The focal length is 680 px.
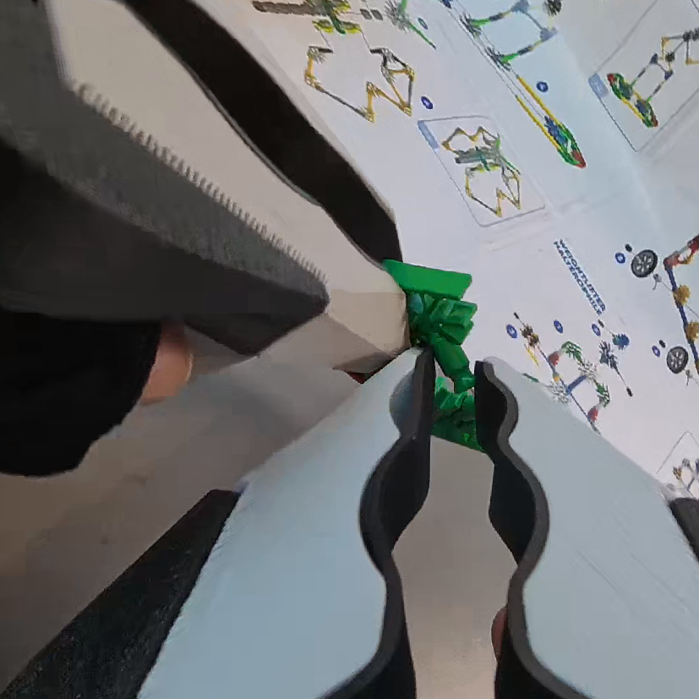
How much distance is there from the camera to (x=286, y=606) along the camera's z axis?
7.8 cm

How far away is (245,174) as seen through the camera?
9.0cm

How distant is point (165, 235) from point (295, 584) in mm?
42

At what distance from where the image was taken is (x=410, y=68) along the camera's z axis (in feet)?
1.098

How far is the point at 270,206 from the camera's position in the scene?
92 mm

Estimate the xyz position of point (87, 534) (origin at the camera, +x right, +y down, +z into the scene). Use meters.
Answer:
(-0.055, 0.042, 0.155)

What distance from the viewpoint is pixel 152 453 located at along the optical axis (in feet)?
0.565

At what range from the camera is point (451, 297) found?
13.5 cm

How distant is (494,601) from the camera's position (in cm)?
20.7

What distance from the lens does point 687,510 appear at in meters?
0.085

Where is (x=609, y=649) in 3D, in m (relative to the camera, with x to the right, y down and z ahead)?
(0.028, 0.033, 0.066)

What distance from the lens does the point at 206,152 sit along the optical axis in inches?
3.24

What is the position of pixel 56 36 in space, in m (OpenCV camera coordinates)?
(-0.024, -0.026, 0.066)
